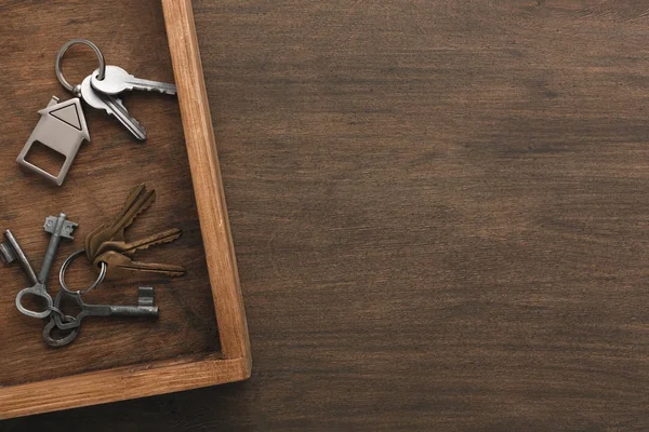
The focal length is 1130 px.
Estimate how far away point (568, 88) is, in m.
0.773
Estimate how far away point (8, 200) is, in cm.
73.0
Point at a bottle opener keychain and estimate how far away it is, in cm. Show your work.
Position in the image: (62, 121)
Opposite edges: (44, 176), (88, 40)
Size in the image = sqrt((88 - 44)**2 + (176 - 40)**2) = 143 px
Real size ~ 9.1 cm
Depth = focal length * real size / size in the image = 1130 * 9.1 / 143 = 71.9 cm
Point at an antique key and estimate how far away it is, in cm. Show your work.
Position in the image: (106, 309)
Opposite edges: (54, 314), (156, 306)
Size in the image = sqrt((156 - 54)**2 + (314 - 306)**2) = 102 px
Real size ~ 6.5 cm
Depth = focal length * real size / size in the image = 1130 * 6.5 / 102 = 72.0 cm
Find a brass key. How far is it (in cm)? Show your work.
Position in the image: (133, 267)
Opposite edges: (94, 261), (184, 272)
Size in the image = sqrt((184 - 94)**2 + (272 - 261)**2) = 91 px
Real size ~ 5.7 cm
Depth = focal length * real size / size in the image = 1130 * 5.7 / 91 = 70.8 cm
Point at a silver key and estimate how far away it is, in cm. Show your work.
Position in the image: (127, 82)
Opposite edges: (92, 78), (175, 89)
Size in the image = sqrt((175 - 92)**2 + (89 - 78)**2) = 84 px
Real size ~ 5.4 cm
Depth = focal length * real size / size in the image = 1130 * 5.4 / 84 = 72.6 cm
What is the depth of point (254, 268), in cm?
76.8
